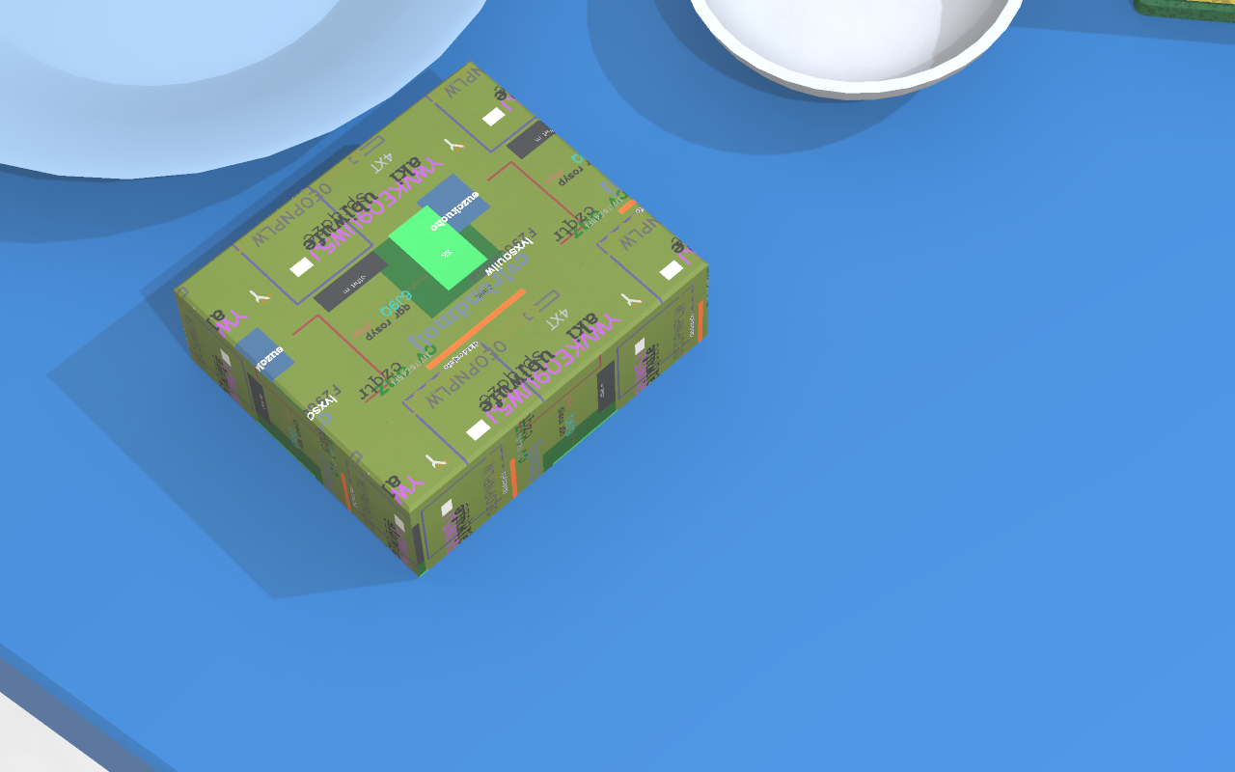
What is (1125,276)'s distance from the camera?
0.676 m

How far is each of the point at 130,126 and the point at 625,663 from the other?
0.169 metres

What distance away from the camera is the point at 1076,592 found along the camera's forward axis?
637 mm

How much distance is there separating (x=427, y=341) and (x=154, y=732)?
0.321 feet

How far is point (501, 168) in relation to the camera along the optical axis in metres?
0.656

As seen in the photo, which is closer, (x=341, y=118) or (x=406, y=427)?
(x=406, y=427)

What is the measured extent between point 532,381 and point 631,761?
0.263 ft

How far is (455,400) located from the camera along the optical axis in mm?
628

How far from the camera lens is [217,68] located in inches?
27.69

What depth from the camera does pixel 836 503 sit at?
2.128 feet

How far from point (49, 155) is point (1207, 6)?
265 mm

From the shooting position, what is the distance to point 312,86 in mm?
689

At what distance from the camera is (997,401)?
66.0 cm

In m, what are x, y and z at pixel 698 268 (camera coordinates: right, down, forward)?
(0.017, -0.025, 0.643)

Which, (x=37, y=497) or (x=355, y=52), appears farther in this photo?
(x=355, y=52)

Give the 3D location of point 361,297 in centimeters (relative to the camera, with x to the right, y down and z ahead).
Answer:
(-5.4, -1.8, 64.0)

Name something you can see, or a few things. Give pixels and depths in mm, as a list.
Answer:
- box (445, 315): 638 mm
